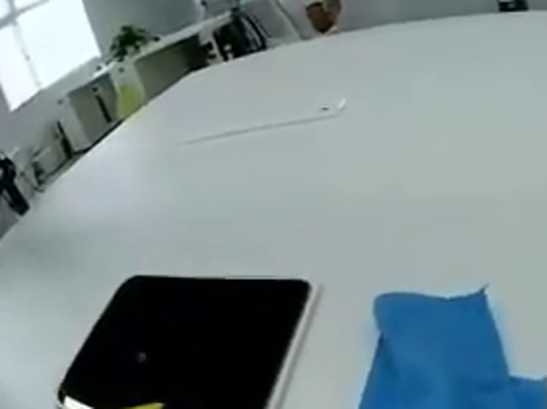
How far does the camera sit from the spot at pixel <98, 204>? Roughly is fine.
roughly 0.63 m
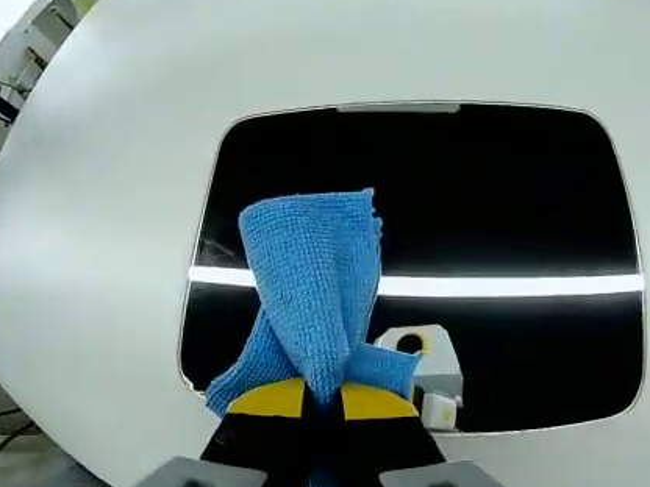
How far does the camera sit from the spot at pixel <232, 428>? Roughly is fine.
roughly 0.07 m
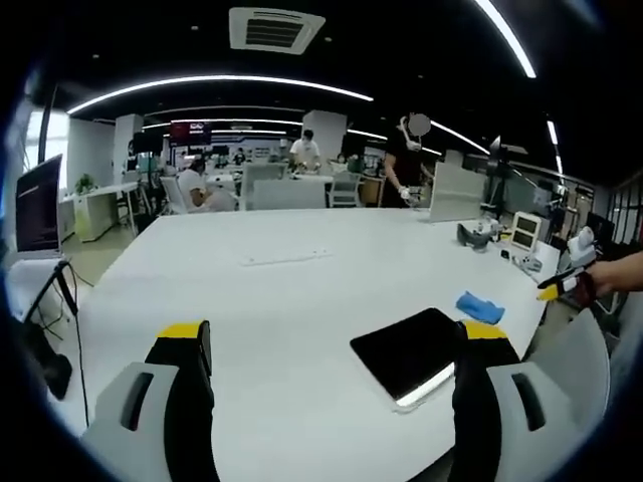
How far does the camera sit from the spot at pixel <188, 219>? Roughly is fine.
roughly 0.95 m
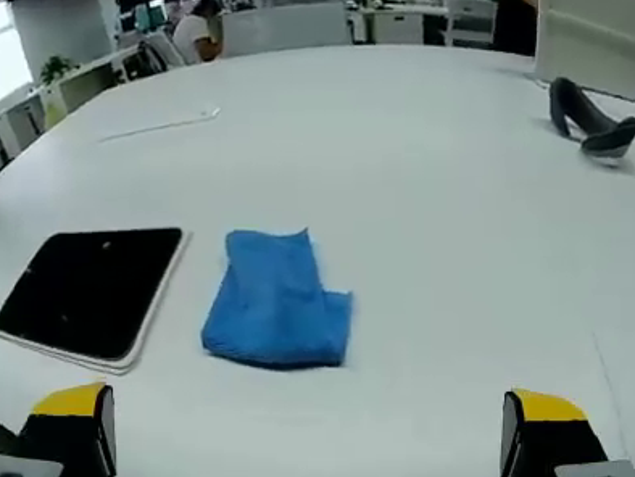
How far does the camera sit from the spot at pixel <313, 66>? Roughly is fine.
roughly 0.73 m
